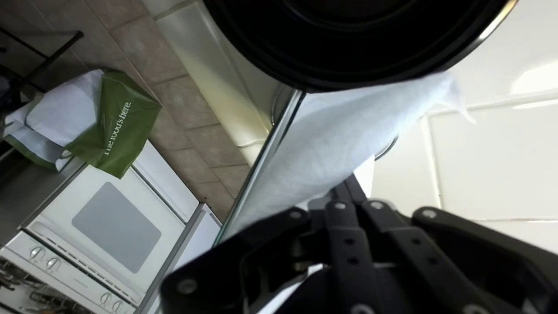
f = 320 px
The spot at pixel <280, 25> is 2cm above the counter.
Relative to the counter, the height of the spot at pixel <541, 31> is 0cm.
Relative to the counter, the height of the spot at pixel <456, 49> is 5cm.
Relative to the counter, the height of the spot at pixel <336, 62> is 3cm.
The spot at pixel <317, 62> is 4cm above the counter.
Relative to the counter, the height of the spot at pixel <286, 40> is 3cm.
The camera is 25cm above the counter.
